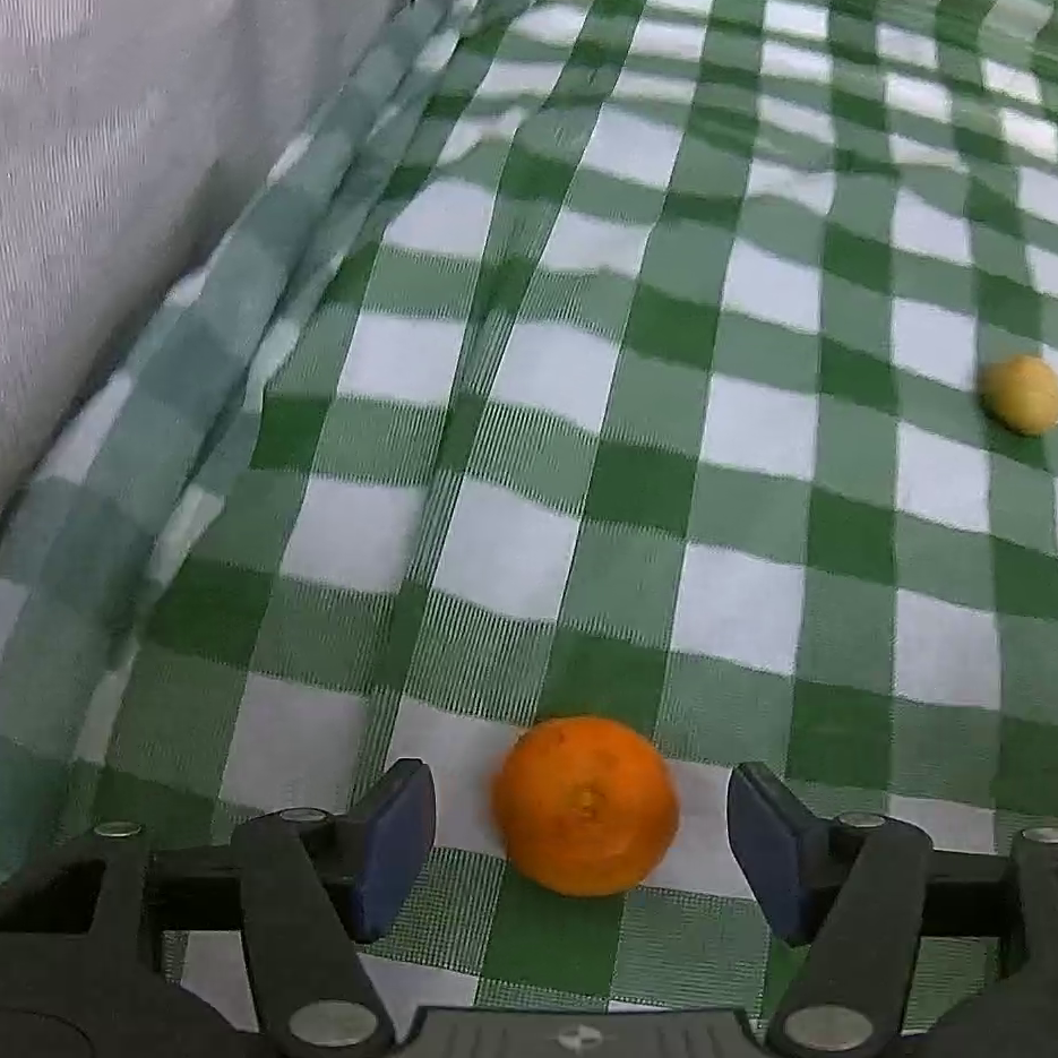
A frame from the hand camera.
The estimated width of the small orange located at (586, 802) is 3.7 cm.
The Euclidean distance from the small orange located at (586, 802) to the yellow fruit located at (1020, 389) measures 19.9 cm.
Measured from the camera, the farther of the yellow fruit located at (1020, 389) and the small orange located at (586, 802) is the yellow fruit.
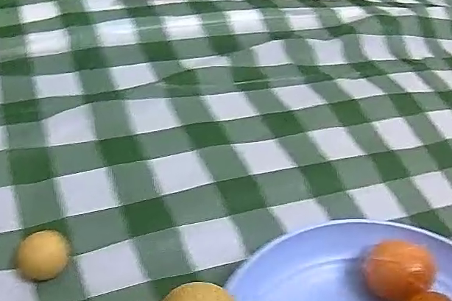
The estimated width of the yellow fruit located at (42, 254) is 2.9 cm.
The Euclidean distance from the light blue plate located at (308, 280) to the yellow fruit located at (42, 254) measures 14.6 cm.
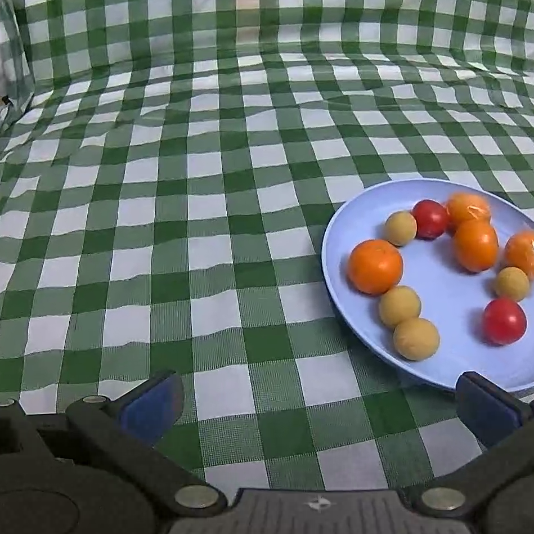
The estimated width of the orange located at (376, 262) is 3.8 cm.
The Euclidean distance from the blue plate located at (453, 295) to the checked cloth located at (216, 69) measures 42.8 cm.
